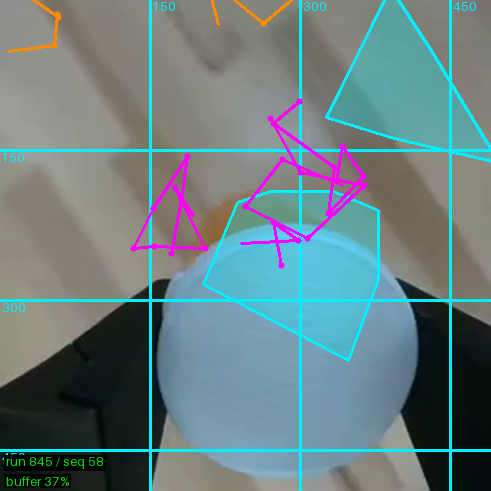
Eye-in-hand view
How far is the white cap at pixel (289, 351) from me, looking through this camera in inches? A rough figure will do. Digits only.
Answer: 3
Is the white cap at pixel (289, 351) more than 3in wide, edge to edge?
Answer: No
